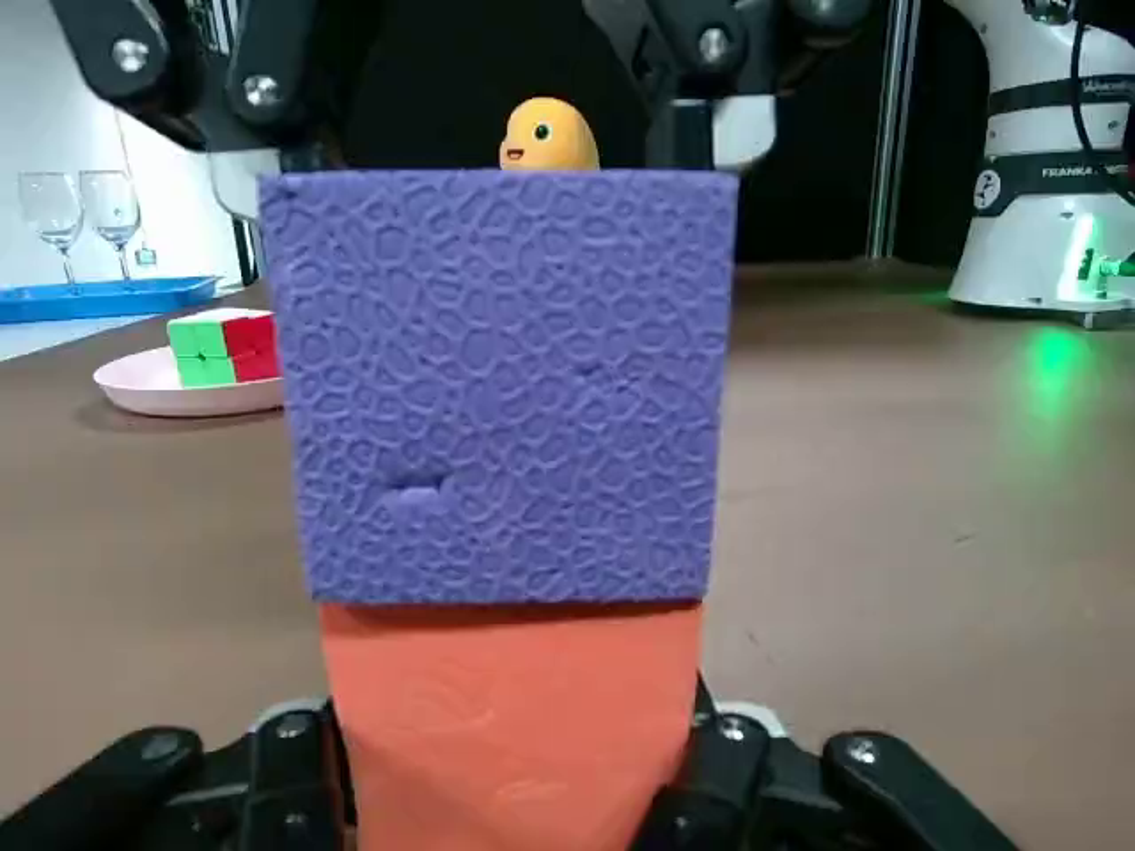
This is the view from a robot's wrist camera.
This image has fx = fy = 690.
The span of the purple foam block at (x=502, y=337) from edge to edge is 56mm.
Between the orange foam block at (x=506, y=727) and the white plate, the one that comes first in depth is the orange foam block.
